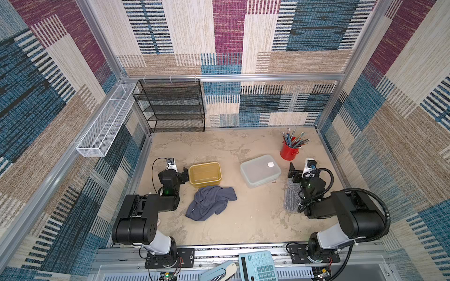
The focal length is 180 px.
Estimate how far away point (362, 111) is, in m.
0.861
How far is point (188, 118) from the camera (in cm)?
121.4
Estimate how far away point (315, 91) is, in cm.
106.1
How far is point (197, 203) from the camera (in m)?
0.872
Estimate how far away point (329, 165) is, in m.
1.052
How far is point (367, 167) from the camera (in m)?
0.843
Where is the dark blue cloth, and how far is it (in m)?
(206, 201), 0.861 m
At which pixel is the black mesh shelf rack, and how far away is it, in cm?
(165, 105), 111.3 cm
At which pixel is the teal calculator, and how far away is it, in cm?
(252, 264), 71.5 cm
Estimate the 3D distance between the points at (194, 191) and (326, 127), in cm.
94.1
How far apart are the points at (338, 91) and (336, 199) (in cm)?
75.6
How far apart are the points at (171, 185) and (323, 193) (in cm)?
60.0
